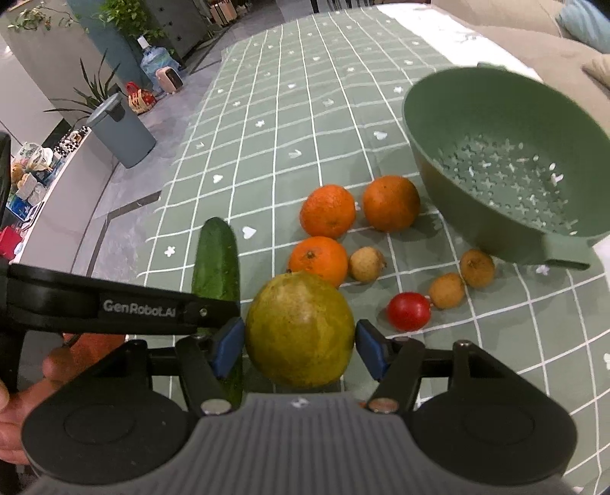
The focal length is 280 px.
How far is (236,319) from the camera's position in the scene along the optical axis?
12.6 centimetres

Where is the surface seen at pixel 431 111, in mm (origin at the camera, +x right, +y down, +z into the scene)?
(115, -129, 210)

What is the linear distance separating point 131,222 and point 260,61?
0.897 meters

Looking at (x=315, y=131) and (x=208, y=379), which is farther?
(x=315, y=131)

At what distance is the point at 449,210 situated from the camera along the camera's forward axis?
6.27 inches

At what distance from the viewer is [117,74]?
1.677m

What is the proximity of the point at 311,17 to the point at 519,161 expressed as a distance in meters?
0.776

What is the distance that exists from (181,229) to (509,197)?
33.8 cm

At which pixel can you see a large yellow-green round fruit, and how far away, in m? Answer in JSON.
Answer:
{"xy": [299, 329], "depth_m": 0.119}

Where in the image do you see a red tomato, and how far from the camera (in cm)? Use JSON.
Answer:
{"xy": [409, 311], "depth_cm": 17.0}

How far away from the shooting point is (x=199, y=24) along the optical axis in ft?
8.117

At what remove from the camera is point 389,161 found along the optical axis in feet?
0.855

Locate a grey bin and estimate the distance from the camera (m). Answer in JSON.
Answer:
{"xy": [120, 131], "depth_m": 1.174}

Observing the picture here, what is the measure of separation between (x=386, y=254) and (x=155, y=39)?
289.5 cm

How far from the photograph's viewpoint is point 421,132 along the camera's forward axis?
0.687 feet

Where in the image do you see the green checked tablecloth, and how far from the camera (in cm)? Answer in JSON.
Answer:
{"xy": [305, 114], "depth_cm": 34.3}

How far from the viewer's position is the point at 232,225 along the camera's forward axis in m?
0.281

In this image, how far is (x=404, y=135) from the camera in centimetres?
27.3

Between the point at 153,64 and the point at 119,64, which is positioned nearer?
the point at 119,64

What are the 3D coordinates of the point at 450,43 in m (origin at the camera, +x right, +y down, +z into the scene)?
(0.282, -0.403, 0.370)

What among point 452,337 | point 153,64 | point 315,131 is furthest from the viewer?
point 153,64

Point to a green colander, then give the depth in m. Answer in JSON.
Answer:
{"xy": [503, 168], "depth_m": 0.217}
